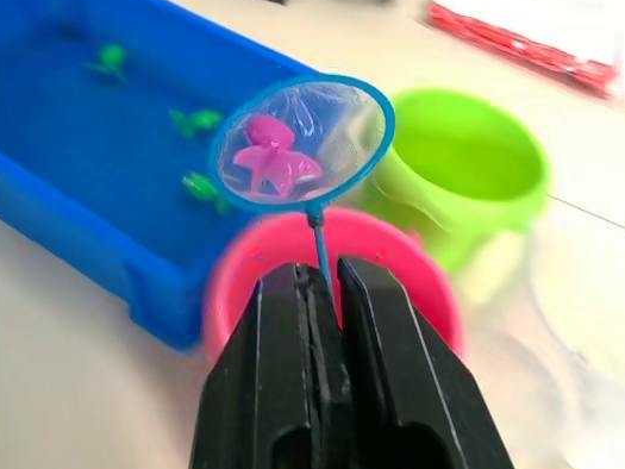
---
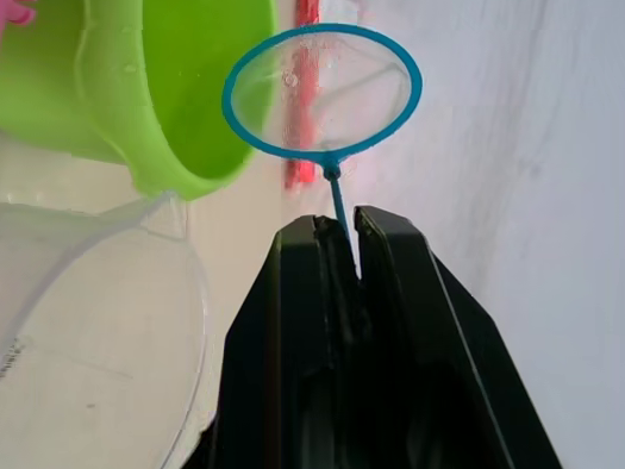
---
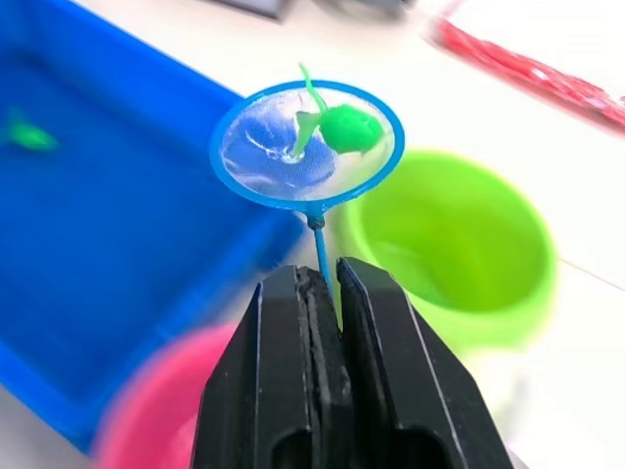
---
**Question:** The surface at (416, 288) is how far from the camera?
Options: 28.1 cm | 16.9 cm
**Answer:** 28.1 cm

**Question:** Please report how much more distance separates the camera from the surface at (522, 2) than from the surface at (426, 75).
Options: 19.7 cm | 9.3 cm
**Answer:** 9.3 cm

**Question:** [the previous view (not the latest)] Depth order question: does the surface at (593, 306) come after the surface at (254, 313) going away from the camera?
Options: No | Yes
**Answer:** Yes

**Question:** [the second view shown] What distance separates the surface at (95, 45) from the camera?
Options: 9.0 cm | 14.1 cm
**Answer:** 14.1 cm

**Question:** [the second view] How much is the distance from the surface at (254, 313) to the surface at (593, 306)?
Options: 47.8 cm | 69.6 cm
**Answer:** 69.6 cm

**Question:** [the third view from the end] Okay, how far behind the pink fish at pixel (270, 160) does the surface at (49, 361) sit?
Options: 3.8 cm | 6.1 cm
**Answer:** 6.1 cm

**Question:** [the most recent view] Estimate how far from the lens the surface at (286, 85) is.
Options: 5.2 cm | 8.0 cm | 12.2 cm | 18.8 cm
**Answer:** 18.8 cm

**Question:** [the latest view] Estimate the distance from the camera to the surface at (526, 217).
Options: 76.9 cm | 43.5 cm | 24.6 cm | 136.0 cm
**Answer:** 24.6 cm

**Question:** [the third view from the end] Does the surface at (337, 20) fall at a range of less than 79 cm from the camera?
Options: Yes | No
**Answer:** Yes

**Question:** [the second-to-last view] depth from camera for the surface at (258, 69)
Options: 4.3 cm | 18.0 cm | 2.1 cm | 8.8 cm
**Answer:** 18.0 cm

